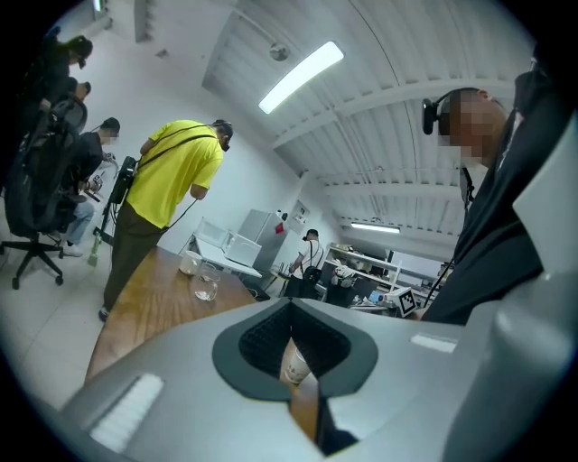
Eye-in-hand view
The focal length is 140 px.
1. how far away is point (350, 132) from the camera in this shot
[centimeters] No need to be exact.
158 centimeters
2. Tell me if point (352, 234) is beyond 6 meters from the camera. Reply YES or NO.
NO
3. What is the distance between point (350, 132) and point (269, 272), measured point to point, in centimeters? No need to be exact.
250 centimeters
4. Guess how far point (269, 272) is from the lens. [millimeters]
2183 millimeters
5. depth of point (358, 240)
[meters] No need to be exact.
3.95 meters
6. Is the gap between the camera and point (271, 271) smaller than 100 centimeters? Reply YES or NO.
NO
